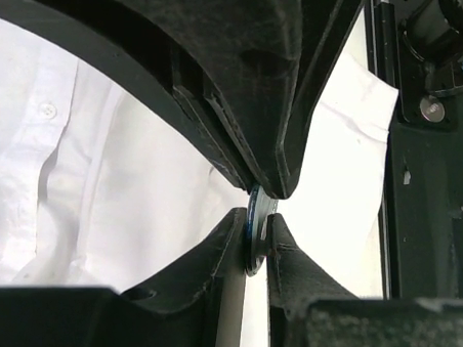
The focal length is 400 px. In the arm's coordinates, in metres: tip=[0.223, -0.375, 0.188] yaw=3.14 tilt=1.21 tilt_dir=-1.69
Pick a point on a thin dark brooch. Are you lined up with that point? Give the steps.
Thin dark brooch: pixel (253, 248)
Spot straight below the gripper: (255, 218)
Offset right in the picture ~ -0.011 m
Offset up in the picture ~ -0.016 m
Picture right, in the arm's axes = (cos(yaw), sin(yaw)) = (cos(3.14), sin(3.14)) = (-1.000, 0.002)
Picture up, in the arm's axes = (-sin(yaw), cos(yaw)) = (-0.002, -1.000)
Move = offset right * picture right + offset up * picture up = -0.011 * (-1.000, 0.002) + (-0.016) * (-0.002, -1.000) = (0.011, 0.016) m
Target = tip + move = (0.223, -0.375) + (0.011, 0.016) = (0.234, -0.359) m
Length of the move = sqrt(0.011**2 + 0.016**2) = 0.019 m
Lined up (within 0.02 m)? 0.019 < 0.02, so yes
